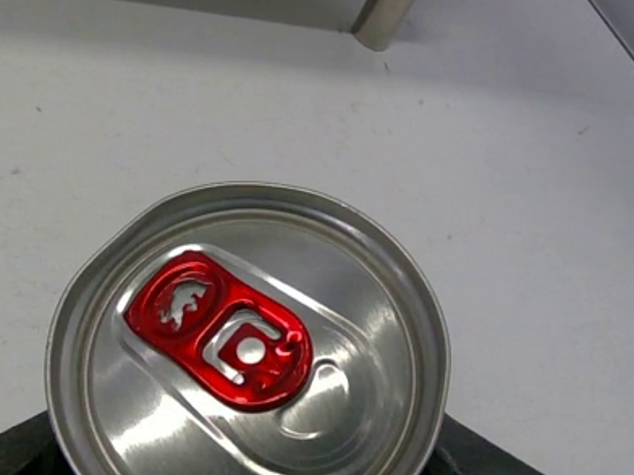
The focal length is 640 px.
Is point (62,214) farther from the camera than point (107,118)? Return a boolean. false
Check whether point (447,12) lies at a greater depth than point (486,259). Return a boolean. true
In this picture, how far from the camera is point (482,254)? 32.3 cm
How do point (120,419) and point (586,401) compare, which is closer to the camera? point (120,419)
